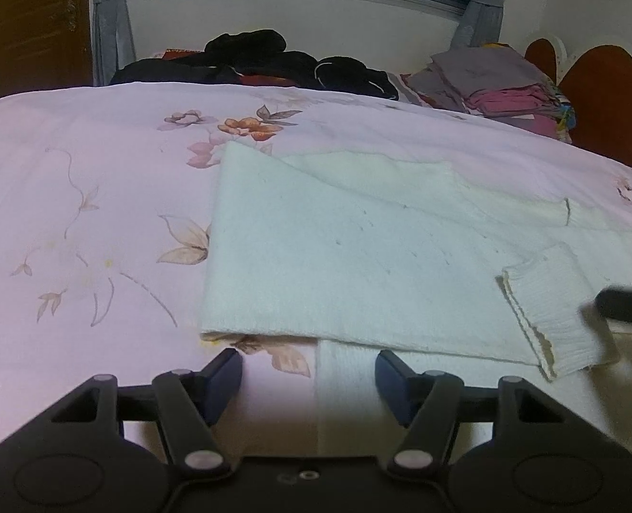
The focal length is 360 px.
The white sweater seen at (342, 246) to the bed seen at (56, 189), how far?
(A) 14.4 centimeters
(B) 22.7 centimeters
B
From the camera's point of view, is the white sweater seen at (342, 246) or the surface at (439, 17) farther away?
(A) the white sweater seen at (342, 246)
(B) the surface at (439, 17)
B
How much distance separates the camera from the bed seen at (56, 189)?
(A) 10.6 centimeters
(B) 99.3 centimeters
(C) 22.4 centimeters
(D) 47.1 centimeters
C
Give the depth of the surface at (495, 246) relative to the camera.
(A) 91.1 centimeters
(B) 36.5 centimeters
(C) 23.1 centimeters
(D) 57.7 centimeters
C
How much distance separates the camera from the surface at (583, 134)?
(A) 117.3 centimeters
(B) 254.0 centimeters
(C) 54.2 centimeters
A
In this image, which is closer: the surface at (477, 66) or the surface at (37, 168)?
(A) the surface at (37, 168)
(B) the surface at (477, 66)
A
